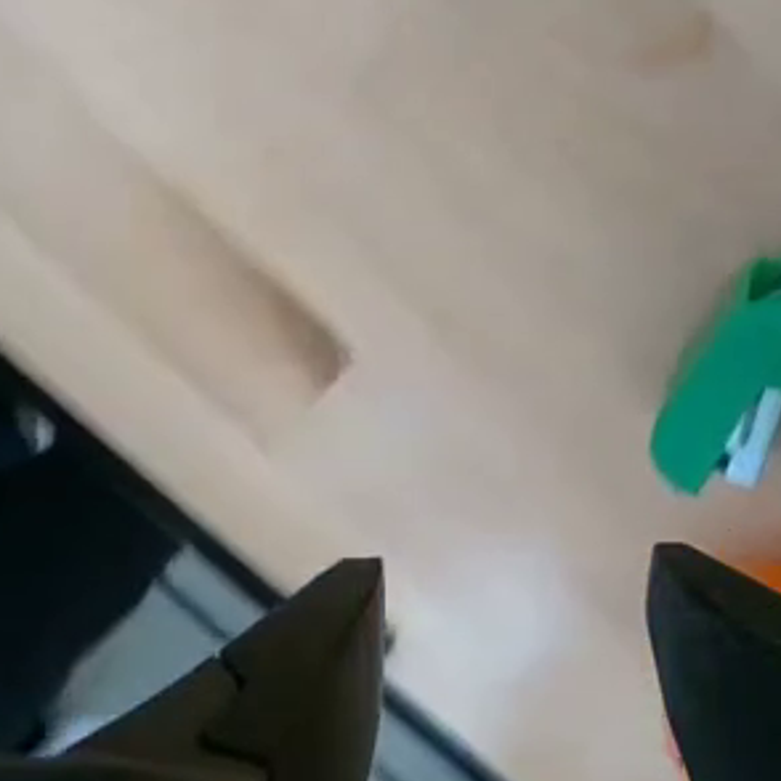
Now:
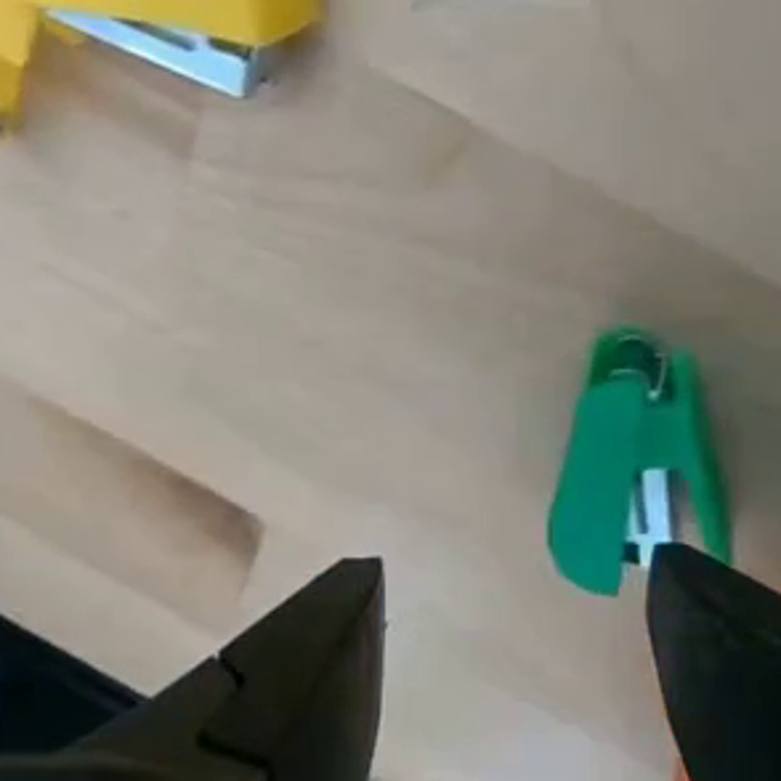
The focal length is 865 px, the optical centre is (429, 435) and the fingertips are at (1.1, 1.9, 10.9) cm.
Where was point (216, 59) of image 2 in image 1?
out of view
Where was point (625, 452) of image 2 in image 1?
[756, 371]
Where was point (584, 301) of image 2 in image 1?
[756, 221]
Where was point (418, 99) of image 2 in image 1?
out of view
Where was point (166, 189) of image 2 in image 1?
out of view
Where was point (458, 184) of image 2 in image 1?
[681, 74]
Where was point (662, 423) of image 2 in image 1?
out of view
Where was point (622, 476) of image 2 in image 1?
[746, 394]
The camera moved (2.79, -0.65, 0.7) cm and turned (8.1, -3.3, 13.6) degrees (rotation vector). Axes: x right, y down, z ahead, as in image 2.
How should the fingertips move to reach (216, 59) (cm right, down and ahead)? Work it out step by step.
In image 1: out of view, so can't triangulate
Estimated depth ≈ 10.8 cm
Right of the camera = (x - centre x) · depth / focal length = (216 - 429) · 10.8 / 865 = -2.7 cm
Down from the camera = (y - centre y) · depth / focal length = (59 - 435) · 10.8 / 865 = -4.7 cm
From the fingertips = (right, down, depth) - fingertips = (-2.7, -4.7, 10.8) - (1.1, 1.9, 10.9) = (-3.8, -6.6, -0.1) cm
Would the fingertips close on that exact spot? no
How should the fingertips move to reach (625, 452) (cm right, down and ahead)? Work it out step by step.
In image 1: (756, 371)
Lens distortion: small
Corrected for the turn = (756, 371) rotated by (-8.1, 3.3, -13.6) degrees = (801, 410)
Parallax in x = 801 - 625 = 176 px
Pixels from centre = 801 - 429 = 372 px
Depth = (focal length · move right - pixels from centre · move ahead) / parallax = (865 · 2.79 - 372 · 0.7) / 176 = (2413.35 - 260.4) / 176 = 2152.95 / 176 = 12.2 cm
Right of the camera = (x - centre x) · depth / focal length = (625 - 429) · 12.2 / 865 = 2.8 cm
Down from the camera = (y - centre y) · depth / focal length = (452 - 435) · 12.2 / 865 = 0.2 cm
From the fingertips = (right, down, depth) - fingertips = (2.8, 0.2, 12.2) - (1.1, 1.9, 10.9) = (1.7, -1.7, 1.3) cm
Would the fingertips close on that exact spot? no
